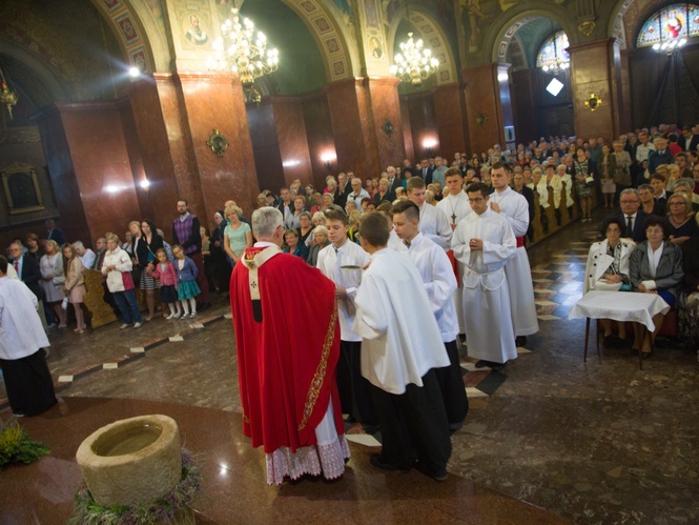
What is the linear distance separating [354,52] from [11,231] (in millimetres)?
13983

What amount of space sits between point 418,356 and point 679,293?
3.32m

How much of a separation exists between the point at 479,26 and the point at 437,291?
59.9ft

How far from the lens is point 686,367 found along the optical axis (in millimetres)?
4617

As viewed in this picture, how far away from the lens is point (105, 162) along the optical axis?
12906mm

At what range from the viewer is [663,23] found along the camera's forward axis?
20.9 metres

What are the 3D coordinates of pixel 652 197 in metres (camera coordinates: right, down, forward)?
(3.41, -0.73, 5.76)

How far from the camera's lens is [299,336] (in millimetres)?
3305

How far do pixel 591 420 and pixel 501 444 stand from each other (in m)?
0.76

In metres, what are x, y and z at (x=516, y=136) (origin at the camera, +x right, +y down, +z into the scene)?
(8.13, -6.13, 25.07)

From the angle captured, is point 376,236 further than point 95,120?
No

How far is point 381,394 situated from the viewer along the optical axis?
3360 mm

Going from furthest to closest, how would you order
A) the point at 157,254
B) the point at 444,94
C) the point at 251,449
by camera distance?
the point at 444,94, the point at 157,254, the point at 251,449

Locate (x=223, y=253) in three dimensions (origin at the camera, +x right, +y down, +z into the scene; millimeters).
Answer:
(-2444, -183, 10192)

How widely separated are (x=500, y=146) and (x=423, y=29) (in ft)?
16.9

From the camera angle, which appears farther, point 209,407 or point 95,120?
point 95,120

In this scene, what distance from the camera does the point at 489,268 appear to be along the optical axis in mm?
4944

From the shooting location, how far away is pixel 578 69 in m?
17.4

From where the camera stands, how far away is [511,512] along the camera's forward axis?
3.06 m

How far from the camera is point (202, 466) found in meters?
4.02

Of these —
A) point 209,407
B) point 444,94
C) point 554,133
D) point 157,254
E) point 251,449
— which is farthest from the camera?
point 554,133

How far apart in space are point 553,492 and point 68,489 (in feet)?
12.0

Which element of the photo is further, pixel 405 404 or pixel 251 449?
pixel 251 449
